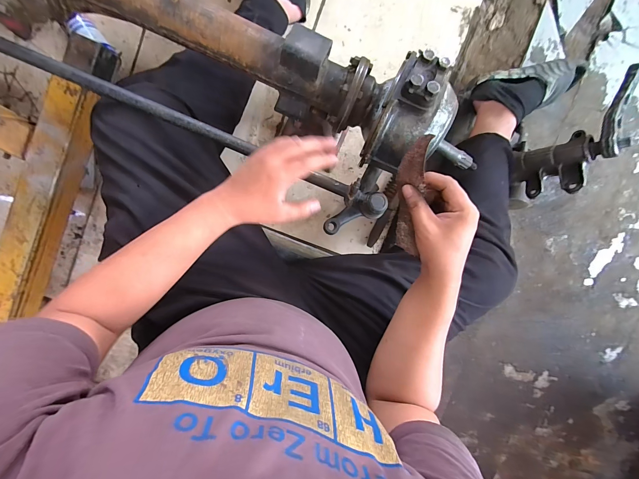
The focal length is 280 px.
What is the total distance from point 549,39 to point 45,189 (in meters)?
1.262

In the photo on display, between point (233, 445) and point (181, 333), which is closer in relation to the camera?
point (233, 445)

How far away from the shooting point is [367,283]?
0.524m

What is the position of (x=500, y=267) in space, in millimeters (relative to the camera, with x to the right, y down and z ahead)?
(340, 52, 528)

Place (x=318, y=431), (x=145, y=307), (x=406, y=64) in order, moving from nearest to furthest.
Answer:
(x=318, y=431), (x=145, y=307), (x=406, y=64)

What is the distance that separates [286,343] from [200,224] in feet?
0.617

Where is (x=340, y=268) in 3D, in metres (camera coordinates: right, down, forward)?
(0.042, 0.056, 0.545)

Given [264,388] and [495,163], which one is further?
[495,163]

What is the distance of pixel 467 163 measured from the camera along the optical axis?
58.7cm

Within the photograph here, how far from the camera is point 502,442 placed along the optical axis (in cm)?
86.7

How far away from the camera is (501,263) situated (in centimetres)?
53.0

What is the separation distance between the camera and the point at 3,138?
22.55 inches

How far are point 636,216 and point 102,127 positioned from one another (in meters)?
1.324

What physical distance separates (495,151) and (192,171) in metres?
0.633

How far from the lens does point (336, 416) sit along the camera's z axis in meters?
0.282

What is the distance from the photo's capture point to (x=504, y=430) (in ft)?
2.828

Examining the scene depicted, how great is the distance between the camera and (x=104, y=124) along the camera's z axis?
17.36 inches

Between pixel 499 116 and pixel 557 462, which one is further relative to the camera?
pixel 557 462

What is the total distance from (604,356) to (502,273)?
693 millimetres

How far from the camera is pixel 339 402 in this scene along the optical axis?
302 mm

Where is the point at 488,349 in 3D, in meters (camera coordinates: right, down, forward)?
(0.512, 0.335, 0.854)

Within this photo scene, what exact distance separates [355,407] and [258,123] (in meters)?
0.701

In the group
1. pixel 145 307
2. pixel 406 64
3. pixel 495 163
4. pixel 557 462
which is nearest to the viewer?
pixel 145 307
